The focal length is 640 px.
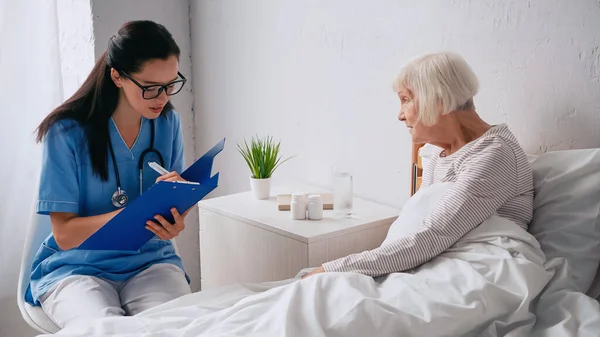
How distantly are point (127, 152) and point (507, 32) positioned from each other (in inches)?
46.2

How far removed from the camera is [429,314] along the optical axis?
1311 millimetres

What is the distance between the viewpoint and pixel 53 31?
2.60 meters

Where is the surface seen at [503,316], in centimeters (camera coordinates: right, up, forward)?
(43, -32, 137)

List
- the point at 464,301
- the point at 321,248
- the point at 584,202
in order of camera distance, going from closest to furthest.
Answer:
the point at 464,301
the point at 584,202
the point at 321,248

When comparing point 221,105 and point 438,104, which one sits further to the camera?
point 221,105

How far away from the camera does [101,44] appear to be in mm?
2732

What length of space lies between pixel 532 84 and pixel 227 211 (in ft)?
3.52

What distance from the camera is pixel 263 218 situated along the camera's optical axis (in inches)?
83.9

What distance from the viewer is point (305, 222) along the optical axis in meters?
2.09

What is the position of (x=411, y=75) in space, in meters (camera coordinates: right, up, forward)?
(0.30, 0.25, 1.75)

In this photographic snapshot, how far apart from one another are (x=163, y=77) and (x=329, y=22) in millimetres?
807

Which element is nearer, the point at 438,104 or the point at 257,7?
the point at 438,104

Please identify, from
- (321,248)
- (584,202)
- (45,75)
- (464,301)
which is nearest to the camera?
(464,301)

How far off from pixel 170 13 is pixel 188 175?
1.29 m

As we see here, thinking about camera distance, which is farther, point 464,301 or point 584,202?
point 584,202

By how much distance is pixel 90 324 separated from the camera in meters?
1.40

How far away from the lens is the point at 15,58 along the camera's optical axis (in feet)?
8.35

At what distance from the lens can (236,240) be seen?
7.30 feet

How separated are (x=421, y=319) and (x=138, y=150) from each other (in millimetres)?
1060

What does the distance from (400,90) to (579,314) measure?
0.75 metres

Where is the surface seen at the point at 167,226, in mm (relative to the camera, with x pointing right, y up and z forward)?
(-366, -160, 1779)

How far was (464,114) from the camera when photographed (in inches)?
68.4
